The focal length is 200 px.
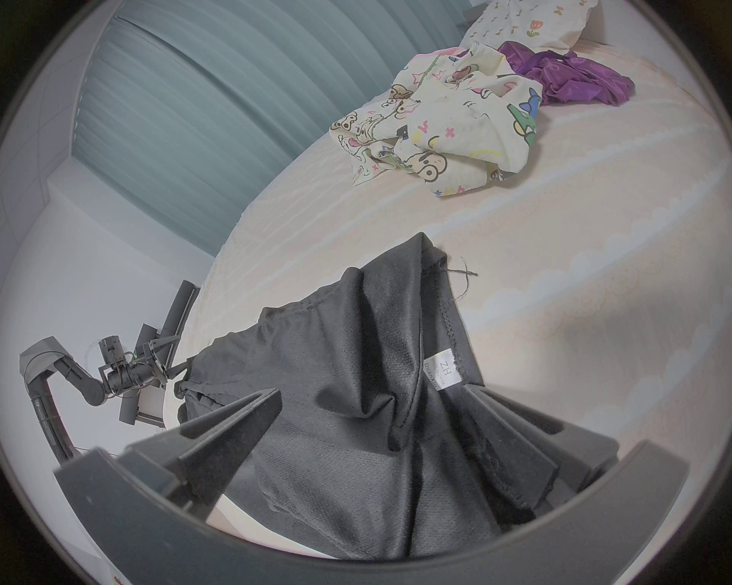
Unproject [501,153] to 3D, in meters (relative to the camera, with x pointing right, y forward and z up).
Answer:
(0.092, 0.100, 0.095)

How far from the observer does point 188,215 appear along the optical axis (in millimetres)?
1521

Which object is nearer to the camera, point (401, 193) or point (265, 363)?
point (265, 363)

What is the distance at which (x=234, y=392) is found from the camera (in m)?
0.193

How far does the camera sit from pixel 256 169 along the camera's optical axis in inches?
50.89

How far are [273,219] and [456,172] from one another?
1.615ft

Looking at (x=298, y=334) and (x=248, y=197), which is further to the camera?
(x=248, y=197)

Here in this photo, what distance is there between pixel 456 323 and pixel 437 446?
0.225ft

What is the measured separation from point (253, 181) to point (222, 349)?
167.1cm

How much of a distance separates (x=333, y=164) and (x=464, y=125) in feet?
1.273

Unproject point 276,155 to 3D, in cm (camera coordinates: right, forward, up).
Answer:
(-67.3, 122.6, 103.2)

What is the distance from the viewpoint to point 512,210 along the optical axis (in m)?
0.114

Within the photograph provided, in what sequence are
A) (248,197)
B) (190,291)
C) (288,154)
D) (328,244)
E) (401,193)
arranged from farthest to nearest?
(190,291), (248,197), (288,154), (328,244), (401,193)

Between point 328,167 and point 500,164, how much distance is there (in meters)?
0.431

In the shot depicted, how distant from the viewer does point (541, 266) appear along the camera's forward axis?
3.56 inches

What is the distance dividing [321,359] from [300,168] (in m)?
0.796

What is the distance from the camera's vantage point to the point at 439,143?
11.8 centimetres

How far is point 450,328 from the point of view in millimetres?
110

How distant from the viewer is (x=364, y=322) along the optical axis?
128 mm

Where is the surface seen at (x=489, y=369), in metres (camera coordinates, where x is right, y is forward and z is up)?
(0.064, 0.088, -0.040)

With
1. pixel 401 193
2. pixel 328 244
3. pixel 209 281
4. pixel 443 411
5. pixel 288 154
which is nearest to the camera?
pixel 443 411

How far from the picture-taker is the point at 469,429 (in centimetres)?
8.2

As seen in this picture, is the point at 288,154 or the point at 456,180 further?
the point at 288,154
